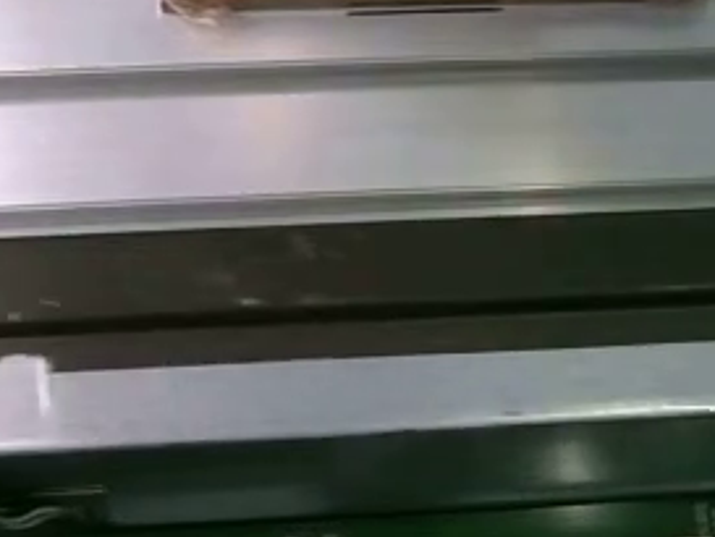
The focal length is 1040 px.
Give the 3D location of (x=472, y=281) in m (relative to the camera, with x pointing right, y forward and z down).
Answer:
(0.010, 0.091, 0.001)

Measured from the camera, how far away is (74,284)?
0.086m

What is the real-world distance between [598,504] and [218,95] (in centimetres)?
14.6

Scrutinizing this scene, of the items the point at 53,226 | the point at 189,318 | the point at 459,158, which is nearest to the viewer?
the point at 189,318

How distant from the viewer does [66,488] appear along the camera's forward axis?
0.663ft

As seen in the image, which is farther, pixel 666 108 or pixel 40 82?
pixel 666 108

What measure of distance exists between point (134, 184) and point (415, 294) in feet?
0.648

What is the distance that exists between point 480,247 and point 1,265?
1.62 inches

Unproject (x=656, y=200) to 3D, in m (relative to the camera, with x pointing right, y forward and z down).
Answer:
(0.081, 0.296, -0.018)

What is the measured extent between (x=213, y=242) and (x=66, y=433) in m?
0.020

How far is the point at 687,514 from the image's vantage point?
242mm

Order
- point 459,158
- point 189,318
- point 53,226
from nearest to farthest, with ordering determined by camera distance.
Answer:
point 189,318 < point 53,226 < point 459,158

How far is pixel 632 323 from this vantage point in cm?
9.3

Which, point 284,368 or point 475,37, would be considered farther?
point 475,37

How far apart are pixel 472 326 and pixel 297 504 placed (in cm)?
13.7

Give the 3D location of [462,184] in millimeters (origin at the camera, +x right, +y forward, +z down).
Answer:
(28, 289, -22)

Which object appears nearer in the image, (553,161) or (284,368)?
(284,368)

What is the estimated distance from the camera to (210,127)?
284 millimetres

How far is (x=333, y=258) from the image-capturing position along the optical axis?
0.090 meters

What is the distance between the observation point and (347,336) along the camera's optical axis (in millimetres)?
89

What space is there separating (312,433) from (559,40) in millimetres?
241

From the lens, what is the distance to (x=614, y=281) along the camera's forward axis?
9.3cm

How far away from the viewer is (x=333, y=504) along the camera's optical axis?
0.719 feet
